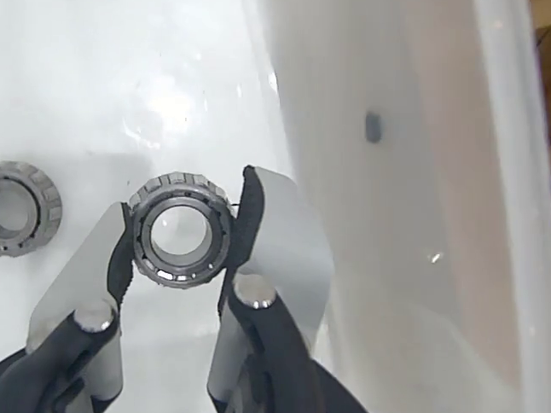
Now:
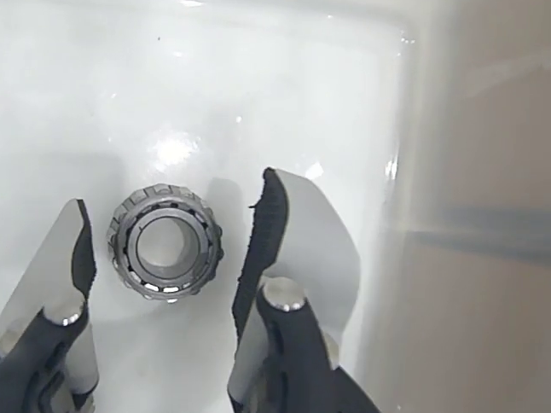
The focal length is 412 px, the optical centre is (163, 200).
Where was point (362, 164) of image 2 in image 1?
out of view
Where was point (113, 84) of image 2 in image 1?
out of view
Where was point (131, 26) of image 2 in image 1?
out of view
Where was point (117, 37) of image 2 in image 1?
out of view
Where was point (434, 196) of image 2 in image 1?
out of view
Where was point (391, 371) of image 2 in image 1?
[296, 67]
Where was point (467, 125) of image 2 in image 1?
out of view
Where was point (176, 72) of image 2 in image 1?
out of view
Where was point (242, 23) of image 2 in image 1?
out of view
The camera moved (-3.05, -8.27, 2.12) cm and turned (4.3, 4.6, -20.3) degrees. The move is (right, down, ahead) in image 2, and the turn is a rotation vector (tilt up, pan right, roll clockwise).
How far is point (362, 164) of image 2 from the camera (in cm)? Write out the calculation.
Match in image 1: out of view, so can't triangulate
Depth ≈ 14.5 cm
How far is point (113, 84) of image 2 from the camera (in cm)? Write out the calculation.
Match in image 1: out of view, so can't triangulate
Depth ≈ 13.9 cm
